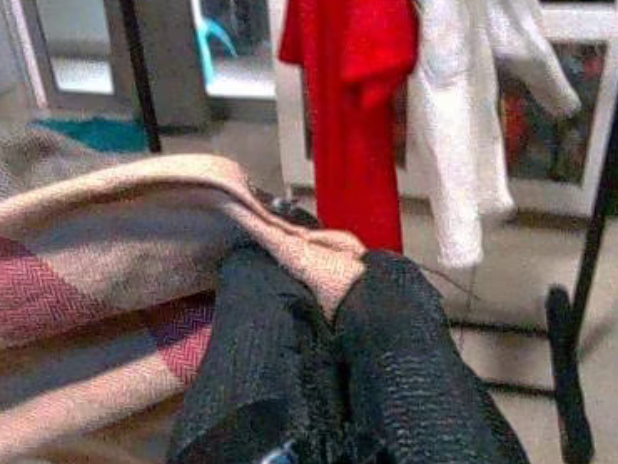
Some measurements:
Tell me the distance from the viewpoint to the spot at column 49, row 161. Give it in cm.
Around 11.9 cm.
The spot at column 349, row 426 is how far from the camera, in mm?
63 mm from the camera.
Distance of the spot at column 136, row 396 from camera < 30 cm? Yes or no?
yes
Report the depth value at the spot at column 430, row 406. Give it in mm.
It's 62 mm away.
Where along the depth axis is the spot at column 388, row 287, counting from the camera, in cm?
Maybe 8.1 cm.
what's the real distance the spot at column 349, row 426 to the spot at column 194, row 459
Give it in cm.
1.4 cm
